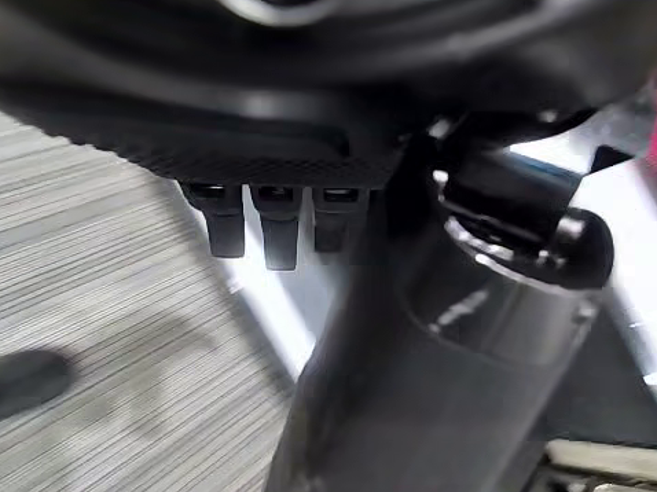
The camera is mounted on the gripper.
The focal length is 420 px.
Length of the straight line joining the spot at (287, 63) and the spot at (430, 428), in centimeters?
6.1

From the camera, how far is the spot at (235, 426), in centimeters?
59.8

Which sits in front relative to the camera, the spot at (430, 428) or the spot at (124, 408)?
spot at (430, 428)

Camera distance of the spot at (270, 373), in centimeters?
64.4

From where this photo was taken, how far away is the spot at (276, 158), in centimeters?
6.8

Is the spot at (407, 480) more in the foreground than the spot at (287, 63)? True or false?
false

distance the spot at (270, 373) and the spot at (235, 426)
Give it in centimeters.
9.1

